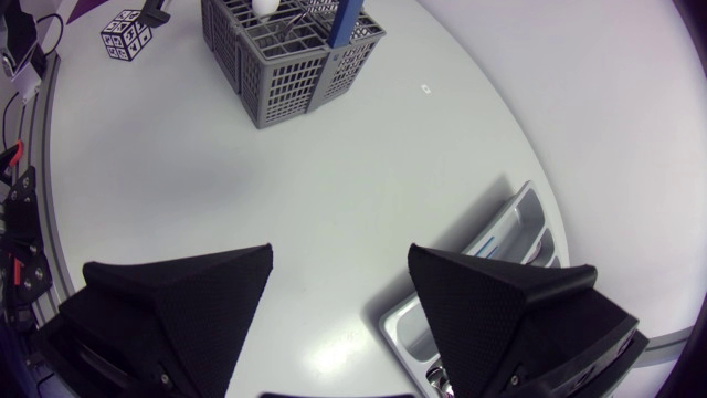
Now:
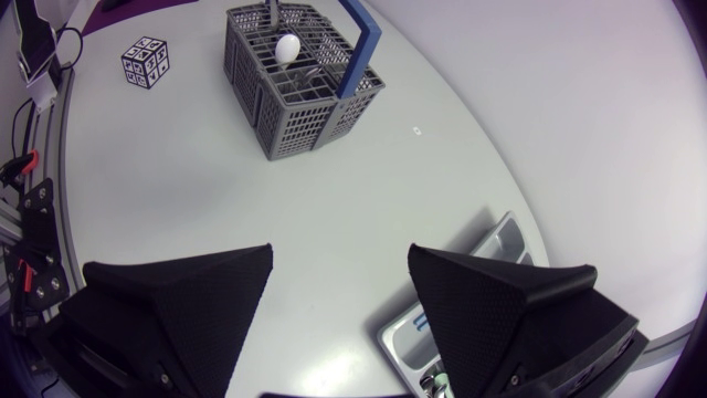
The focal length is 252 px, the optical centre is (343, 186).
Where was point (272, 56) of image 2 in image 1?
[249, 10]
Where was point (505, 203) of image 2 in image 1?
[523, 172]
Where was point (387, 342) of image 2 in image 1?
[390, 330]
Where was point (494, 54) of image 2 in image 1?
[508, 13]
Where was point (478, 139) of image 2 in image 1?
[494, 102]
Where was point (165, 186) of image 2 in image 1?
[145, 164]
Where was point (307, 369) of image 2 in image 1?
[302, 360]
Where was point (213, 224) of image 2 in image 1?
[196, 202]
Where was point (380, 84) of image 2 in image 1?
[380, 31]
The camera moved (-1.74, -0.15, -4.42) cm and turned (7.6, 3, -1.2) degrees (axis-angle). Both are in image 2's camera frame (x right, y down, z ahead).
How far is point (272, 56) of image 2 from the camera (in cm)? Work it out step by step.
Same point in image 1: (249, 10)
Lens distortion: too large to triangulate
Estimated depth ≈ 25.4 cm
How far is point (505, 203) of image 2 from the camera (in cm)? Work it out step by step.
Same point in image 1: (523, 172)
Lens distortion: too large to triangulate
Estimated depth ≈ 51.2 cm
